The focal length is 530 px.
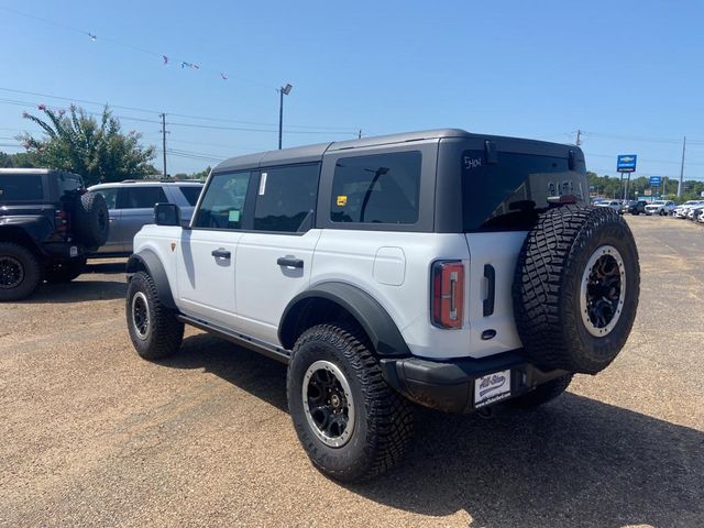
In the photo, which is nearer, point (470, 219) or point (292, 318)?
point (470, 219)

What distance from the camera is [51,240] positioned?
840 centimetres

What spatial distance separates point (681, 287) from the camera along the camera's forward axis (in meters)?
9.83

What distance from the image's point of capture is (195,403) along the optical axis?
423 centimetres

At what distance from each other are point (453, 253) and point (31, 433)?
10.4ft

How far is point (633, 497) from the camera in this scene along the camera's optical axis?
2922mm

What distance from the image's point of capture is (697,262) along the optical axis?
14000mm

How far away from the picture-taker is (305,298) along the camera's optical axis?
3254 millimetres

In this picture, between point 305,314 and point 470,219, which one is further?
point 305,314

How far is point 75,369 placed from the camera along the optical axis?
199 inches

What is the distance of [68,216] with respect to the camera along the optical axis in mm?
8656

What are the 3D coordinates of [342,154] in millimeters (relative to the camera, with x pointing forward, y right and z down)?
(3352, -59, -687)

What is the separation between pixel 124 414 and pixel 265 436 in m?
1.19

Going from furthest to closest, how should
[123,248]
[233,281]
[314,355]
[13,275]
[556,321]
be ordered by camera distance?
1. [123,248]
2. [13,275]
3. [233,281]
4. [314,355]
5. [556,321]

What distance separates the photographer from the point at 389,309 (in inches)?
111

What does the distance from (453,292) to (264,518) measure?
4.94 ft

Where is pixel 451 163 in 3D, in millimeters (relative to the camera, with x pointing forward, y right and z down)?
(2752, 513, -519)

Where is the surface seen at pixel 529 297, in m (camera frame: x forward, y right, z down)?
(2.72, 0.91, 0.17)

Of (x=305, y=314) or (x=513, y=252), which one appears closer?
(x=513, y=252)

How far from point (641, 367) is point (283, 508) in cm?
392

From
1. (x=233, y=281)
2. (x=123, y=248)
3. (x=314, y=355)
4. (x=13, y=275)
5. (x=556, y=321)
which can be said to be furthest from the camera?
(x=123, y=248)

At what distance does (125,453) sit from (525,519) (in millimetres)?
2433

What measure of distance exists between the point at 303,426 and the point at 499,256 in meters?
1.56
